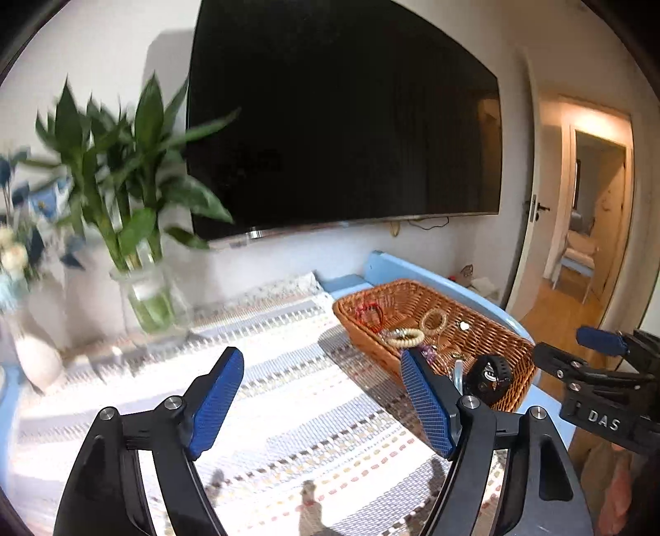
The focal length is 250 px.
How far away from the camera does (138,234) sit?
0.227 metres

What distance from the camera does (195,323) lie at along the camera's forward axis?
0.435 meters

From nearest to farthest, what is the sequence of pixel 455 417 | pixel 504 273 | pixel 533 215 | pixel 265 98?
pixel 455 417
pixel 265 98
pixel 533 215
pixel 504 273

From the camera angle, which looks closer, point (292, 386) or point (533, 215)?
point (292, 386)

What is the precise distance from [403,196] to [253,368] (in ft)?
1.397

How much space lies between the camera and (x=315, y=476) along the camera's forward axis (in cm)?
20.2

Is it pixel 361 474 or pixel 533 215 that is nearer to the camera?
pixel 361 474

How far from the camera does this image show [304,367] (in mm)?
350

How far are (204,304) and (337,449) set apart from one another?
1.210ft

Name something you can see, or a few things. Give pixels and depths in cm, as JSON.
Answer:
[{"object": "woven striped cloth", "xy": [289, 412], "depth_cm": 27.8}, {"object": "big dark television", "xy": [342, 120], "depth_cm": 36.0}]

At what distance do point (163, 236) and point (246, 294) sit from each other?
206 millimetres

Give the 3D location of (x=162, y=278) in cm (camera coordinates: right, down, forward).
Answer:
(-24.4, -0.5, 32.6)

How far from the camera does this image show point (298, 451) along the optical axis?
0.229 meters

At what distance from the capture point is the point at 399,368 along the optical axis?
0.891 feet

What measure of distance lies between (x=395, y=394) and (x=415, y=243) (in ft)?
1.697

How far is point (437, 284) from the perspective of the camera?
42.9cm

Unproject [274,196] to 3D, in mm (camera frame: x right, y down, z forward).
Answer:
(-74, -125, 355)

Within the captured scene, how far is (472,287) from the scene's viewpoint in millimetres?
943
